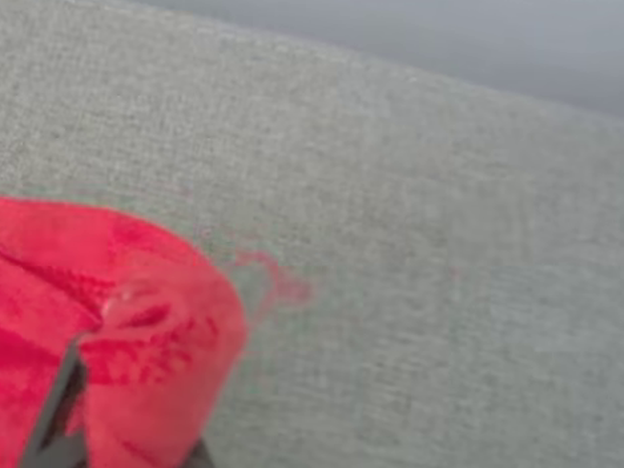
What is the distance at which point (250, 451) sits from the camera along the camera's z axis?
0.17 m

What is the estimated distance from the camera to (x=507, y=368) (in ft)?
0.66

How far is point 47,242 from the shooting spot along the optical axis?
0.17 meters

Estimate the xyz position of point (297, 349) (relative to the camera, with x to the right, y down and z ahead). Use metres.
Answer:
(-0.004, 0.032, 0.188)

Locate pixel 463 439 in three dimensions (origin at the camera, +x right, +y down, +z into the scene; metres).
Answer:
(0.041, 0.057, 0.193)

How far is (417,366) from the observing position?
19.5 centimetres

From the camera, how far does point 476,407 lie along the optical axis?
0.20 metres

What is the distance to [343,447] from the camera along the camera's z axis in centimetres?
18.2

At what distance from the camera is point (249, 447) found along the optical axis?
0.567 ft

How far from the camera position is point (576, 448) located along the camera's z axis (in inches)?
8.01

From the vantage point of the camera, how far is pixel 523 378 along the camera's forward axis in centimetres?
20.3
